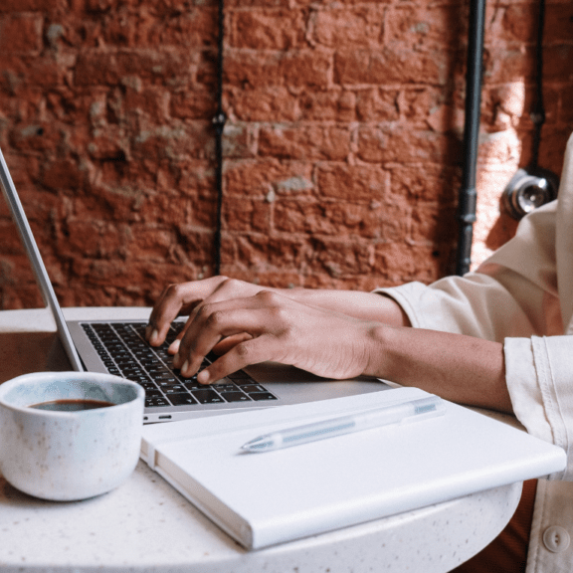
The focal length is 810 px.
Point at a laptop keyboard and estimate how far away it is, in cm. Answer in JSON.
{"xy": [159, 369], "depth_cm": 57.2}
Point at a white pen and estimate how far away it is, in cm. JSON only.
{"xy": [344, 424], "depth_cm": 44.4}
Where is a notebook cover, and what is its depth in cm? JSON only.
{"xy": [337, 467], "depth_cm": 40.2}
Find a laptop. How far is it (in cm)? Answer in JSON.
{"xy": [156, 362], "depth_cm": 59.4}
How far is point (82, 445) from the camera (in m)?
0.368
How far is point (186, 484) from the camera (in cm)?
39.2
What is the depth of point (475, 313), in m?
0.795
